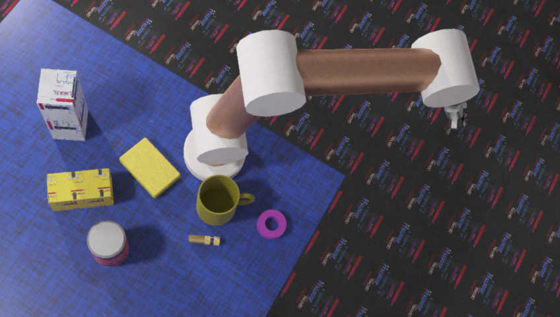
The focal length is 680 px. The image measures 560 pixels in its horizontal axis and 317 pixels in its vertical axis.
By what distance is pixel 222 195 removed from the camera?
1494 millimetres

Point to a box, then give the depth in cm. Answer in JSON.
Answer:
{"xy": [80, 189], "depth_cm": 138.3}

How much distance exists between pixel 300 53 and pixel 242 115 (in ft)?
0.527

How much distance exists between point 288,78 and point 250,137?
1.495 ft

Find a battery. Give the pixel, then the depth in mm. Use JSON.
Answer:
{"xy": [204, 240], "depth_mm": 1442}

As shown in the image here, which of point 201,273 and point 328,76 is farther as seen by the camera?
point 201,273

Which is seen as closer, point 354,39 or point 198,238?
point 198,238

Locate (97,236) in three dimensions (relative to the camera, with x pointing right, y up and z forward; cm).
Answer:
(-35.5, -15.2, 131.9)

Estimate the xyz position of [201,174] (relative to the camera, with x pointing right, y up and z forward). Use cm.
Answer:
(-16.9, -3.4, 147.0)

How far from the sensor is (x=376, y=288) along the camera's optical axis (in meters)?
2.245

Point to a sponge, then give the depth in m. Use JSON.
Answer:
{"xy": [150, 168], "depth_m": 1.463}

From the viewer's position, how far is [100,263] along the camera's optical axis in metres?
1.386

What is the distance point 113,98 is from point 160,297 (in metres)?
0.458

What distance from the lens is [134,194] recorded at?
146.8cm

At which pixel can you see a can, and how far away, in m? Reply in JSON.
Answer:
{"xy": [107, 243], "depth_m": 1.318}

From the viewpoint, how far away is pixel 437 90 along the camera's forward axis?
1.230 metres

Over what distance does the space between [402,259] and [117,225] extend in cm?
122.2

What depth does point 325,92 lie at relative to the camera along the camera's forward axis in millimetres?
1180

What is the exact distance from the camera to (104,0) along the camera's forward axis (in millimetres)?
2430

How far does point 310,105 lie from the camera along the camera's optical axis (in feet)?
7.942

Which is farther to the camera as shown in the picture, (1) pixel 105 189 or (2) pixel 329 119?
(2) pixel 329 119
